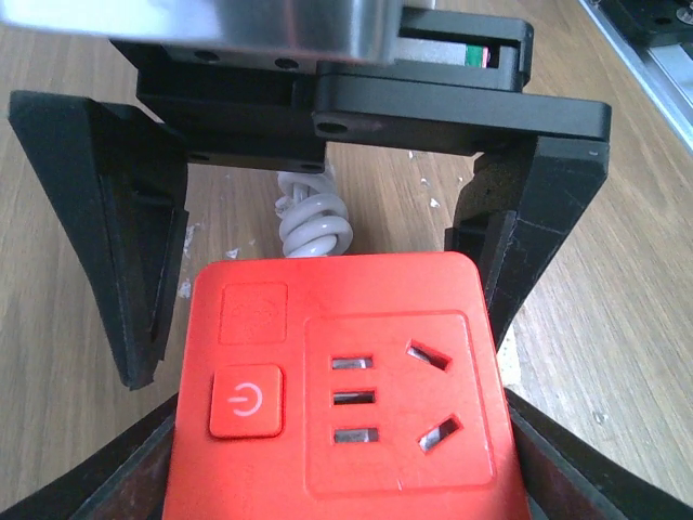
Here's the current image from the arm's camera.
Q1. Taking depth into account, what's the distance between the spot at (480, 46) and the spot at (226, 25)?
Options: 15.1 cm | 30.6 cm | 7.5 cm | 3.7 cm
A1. 7.5 cm

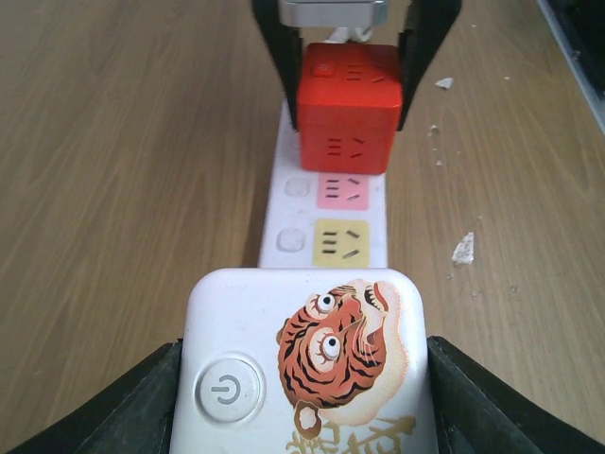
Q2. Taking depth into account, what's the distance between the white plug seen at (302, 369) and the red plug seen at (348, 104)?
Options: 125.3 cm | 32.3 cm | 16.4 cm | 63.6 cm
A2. 16.4 cm

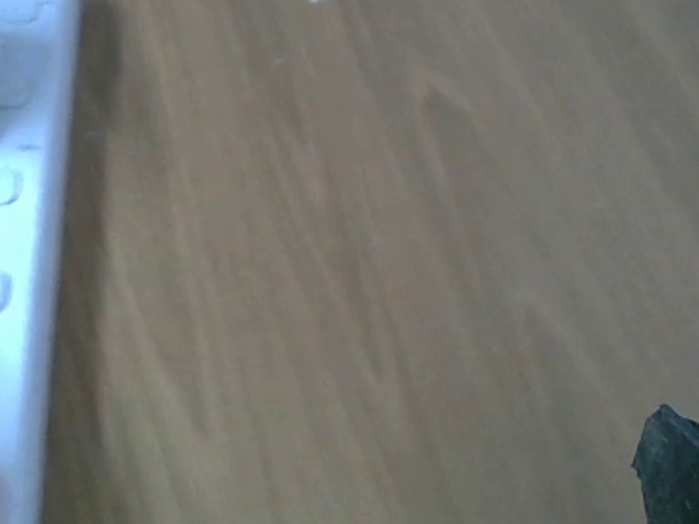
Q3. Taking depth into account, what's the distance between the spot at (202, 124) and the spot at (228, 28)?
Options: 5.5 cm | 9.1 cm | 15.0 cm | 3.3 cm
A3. 5.5 cm

